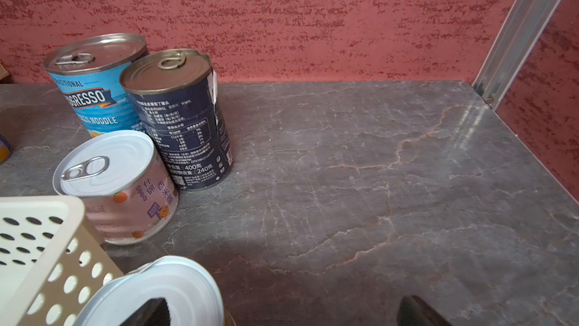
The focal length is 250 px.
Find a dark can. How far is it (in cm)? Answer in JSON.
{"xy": [169, 82], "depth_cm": 19.4}
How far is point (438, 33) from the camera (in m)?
0.378
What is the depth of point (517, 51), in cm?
36.0
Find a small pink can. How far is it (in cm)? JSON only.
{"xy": [112, 171], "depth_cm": 19.6}
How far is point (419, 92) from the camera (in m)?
0.367
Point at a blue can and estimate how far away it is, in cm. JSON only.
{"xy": [85, 67], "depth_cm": 21.3}
